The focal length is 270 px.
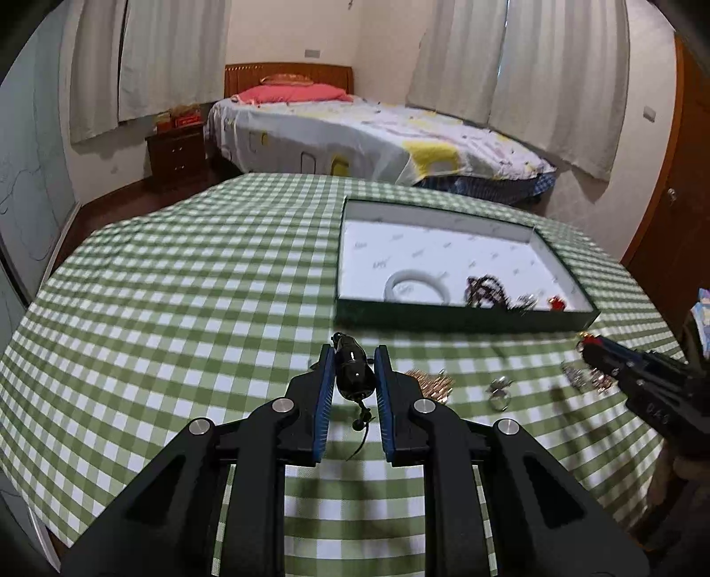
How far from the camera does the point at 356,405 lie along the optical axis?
0.186m

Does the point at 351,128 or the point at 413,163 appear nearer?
the point at 413,163

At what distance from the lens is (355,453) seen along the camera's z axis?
158 mm

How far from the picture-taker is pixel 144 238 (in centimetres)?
31.5

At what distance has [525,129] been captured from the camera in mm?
1289

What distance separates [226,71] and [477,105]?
6.513ft

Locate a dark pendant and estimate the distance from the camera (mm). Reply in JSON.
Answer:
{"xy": [353, 372], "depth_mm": 110}

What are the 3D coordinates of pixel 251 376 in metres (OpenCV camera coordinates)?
(-0.080, 0.070, 0.194)

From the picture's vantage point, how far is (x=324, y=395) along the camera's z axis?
84mm

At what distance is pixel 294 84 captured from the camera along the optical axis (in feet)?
5.581

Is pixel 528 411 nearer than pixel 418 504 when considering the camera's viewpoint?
No

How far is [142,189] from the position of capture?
164.0 cm

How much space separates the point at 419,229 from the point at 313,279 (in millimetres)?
190

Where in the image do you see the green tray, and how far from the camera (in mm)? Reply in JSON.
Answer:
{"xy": [461, 314], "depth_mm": 231}

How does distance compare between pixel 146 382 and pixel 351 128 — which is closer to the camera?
pixel 146 382

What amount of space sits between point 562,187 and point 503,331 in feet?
5.703

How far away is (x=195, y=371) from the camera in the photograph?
7.39 inches

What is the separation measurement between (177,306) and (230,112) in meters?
1.739

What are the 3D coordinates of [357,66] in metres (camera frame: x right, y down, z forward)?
(0.023, -2.301, 2.190)
